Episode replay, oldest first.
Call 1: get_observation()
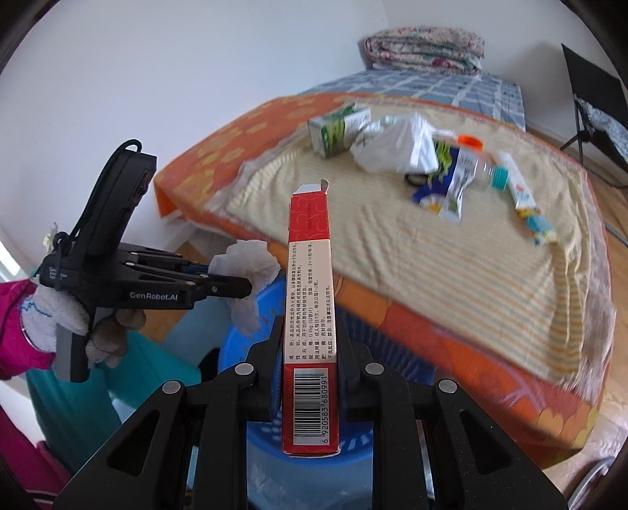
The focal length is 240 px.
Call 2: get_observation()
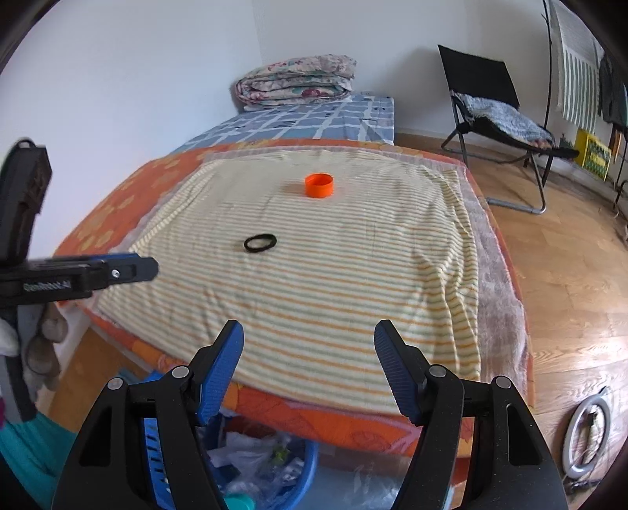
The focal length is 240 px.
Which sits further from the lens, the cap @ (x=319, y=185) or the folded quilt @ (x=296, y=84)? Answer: The folded quilt
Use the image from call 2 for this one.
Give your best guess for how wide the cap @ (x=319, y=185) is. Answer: 4.6 cm
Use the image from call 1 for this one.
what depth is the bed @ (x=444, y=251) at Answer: 22.3 cm
